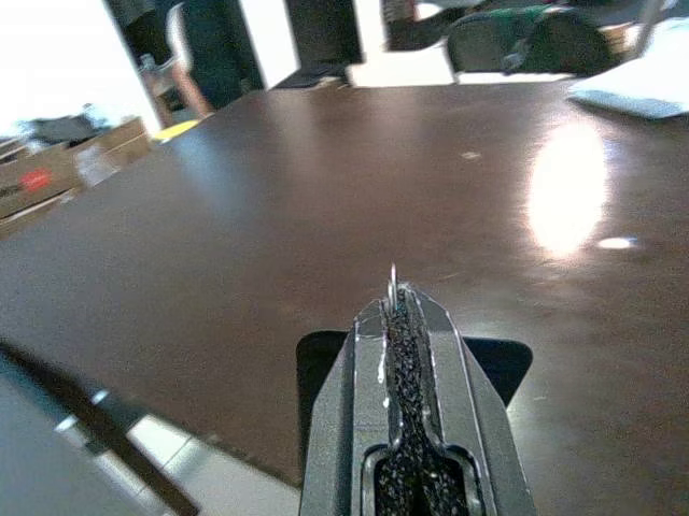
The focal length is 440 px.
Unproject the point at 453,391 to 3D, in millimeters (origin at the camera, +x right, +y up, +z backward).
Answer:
(17, -22, -70)

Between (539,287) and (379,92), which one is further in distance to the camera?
(379,92)

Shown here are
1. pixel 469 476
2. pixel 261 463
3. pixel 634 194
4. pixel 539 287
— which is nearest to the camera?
pixel 469 476

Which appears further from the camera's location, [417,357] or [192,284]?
[192,284]

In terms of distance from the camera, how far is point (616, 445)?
19.8cm

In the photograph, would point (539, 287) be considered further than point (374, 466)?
Yes

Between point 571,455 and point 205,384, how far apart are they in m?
0.22

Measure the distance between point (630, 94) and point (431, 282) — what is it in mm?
359

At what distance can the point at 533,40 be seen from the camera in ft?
2.88

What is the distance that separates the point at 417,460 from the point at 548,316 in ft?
0.77

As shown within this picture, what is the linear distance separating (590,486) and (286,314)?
0.21 metres

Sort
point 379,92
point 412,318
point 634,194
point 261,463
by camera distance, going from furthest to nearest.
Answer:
point 379,92 > point 634,194 > point 261,463 > point 412,318

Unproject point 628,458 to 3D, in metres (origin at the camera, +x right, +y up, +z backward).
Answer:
(0.128, -0.092, -0.193)

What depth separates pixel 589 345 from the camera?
0.801 feet

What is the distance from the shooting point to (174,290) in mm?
385

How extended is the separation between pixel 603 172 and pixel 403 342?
15.13 inches

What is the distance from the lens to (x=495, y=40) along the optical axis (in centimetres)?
92.5

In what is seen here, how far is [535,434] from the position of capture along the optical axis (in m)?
0.21

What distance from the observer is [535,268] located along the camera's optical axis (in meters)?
0.30

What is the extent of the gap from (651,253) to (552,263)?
0.07 metres

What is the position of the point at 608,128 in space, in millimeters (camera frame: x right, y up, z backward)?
(272, 133, -443)

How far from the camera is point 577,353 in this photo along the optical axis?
242 mm

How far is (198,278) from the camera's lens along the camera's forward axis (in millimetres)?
391
